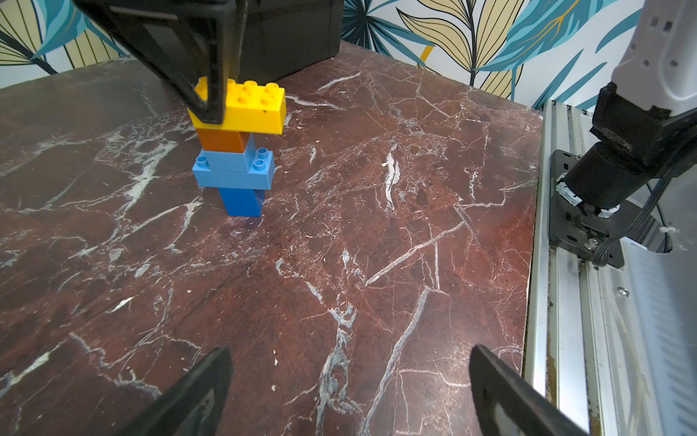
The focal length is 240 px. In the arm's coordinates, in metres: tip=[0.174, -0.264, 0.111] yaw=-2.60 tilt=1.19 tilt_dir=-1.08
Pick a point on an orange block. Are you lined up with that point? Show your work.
Orange block: pixel (228, 141)
Where the gripper would land, going straight down: (330, 395)
Gap right in the image ≈ -0.092 m
Gap up in the image ≈ 0.143 m
Image right, in the arm's axes = (cos(yaw), sin(yaw)) = (cos(-2.60), sin(-2.60)) = (-0.857, -0.516)
Image up, in the arm's axes = (-sin(yaw), cos(yaw)) = (0.516, -0.857)
Move = gap right · image right + gap up · image up = -0.092 · (-0.857, -0.516) + 0.143 · (0.516, -0.857) = (0.153, -0.075) m
Target = tip + move = (0.174, -0.264) + (0.153, -0.075) = (0.327, -0.339) m
Distance to move = √(0.153² + (-0.075)²) = 0.170 m
Lined up (within 0.02 m)? 0.170 ≥ 0.02, so no
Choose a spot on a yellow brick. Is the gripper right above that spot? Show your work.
Yellow brick: pixel (255, 105)
Where the gripper would land, going straight down: (330, 395)
Gap right in the image ≈ -0.068 m
Gap up in the image ≈ 0.145 m
Image right, in the arm's axes = (cos(yaw), sin(yaw)) = (cos(-2.60), sin(-2.60)) = (-0.857, -0.516)
Image up, in the arm's axes = (-sin(yaw), cos(yaw)) = (0.516, -0.857)
Move = gap right · image right + gap up · image up = -0.068 · (-0.857, -0.516) + 0.145 · (0.516, -0.857) = (0.133, -0.089) m
Target = tip + move = (0.174, -0.264) + (0.133, -0.089) = (0.307, -0.353) m
Distance to move = √(0.133² + (-0.089)²) = 0.160 m
Lined up (within 0.02 m)? 0.160 ≥ 0.02, so no
